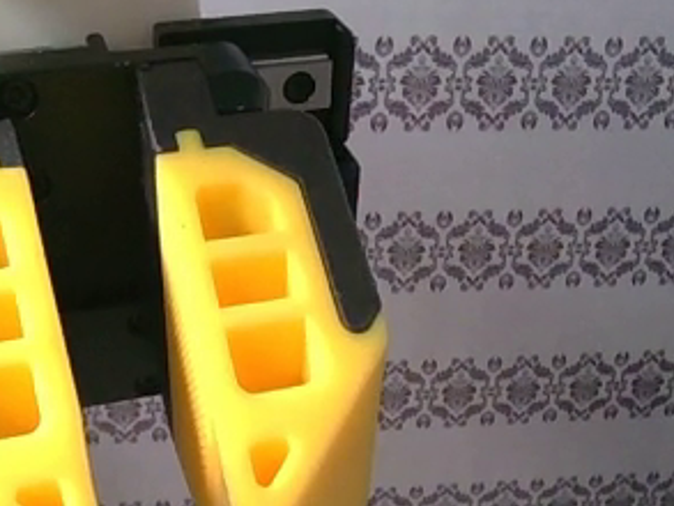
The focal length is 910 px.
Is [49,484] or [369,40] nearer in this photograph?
[49,484]

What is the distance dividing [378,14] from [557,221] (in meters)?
0.230

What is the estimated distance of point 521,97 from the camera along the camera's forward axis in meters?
0.737

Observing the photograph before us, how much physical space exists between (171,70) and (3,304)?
0.164ft

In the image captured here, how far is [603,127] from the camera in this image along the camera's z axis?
75.9 cm

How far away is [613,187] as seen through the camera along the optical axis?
30.67 inches

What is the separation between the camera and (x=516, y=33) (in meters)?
0.719

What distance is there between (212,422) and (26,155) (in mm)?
63

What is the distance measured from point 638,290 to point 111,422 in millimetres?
473

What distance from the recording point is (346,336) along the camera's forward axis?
0.118 meters

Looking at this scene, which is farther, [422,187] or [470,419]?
[470,419]

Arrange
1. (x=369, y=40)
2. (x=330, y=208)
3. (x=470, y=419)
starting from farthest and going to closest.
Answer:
(x=470, y=419) → (x=369, y=40) → (x=330, y=208)

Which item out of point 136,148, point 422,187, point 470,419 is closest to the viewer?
point 136,148

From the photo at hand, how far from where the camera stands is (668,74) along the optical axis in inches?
29.72

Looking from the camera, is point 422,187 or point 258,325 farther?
point 422,187

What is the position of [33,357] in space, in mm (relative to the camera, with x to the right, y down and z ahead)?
(-37, 13, 107)

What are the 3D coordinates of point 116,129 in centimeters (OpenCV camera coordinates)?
(-3.6, -2.0, 14.8)

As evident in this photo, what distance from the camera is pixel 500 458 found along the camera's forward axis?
853 mm

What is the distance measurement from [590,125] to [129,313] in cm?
64.5

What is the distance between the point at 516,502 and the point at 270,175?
80.7cm

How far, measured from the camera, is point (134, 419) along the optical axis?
30.04 inches

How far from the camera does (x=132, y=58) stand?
0.480 feet

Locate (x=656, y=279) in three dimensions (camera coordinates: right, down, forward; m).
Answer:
(0.276, 0.025, 0.817)
